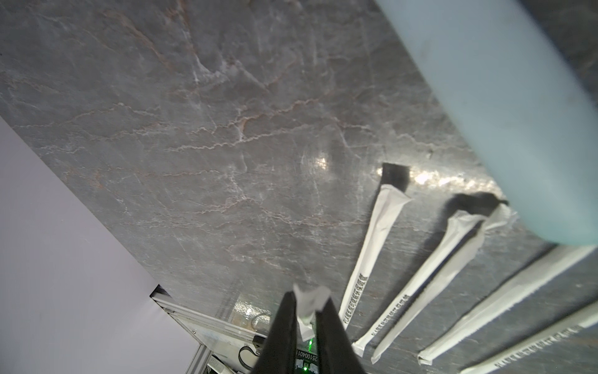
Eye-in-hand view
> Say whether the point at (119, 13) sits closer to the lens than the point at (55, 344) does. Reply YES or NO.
YES
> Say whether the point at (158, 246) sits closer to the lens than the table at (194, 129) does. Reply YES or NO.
NO
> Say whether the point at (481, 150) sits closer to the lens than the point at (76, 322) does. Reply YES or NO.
YES
